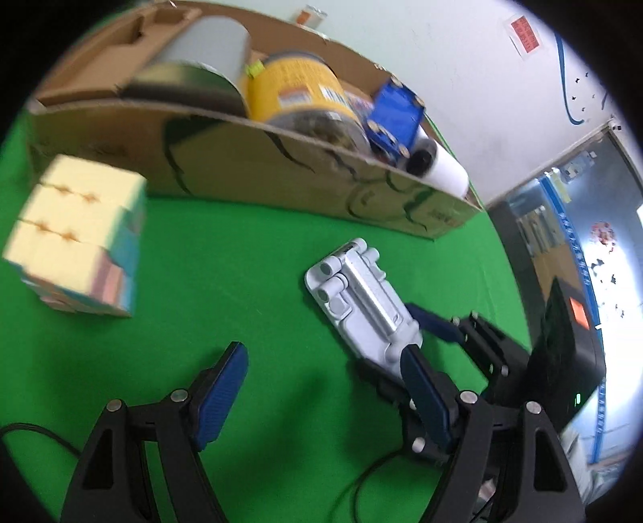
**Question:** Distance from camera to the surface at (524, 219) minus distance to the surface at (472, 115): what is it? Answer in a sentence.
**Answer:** Subtracting the depth of the surface at (472, 115) from that of the surface at (524, 219) gives 722 millimetres.

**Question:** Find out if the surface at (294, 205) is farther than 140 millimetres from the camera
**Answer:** yes

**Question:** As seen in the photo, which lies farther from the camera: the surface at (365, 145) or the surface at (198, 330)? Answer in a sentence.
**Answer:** Of the surface at (365, 145) and the surface at (198, 330), the camera is farther from the surface at (365, 145).

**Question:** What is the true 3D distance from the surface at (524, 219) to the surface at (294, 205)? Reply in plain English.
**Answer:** Straight-line distance, the surface at (524, 219) to the surface at (294, 205): 2483 millimetres.

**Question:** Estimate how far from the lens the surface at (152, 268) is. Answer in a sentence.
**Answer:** The distance from the camera to the surface at (152, 268) is 121 millimetres.

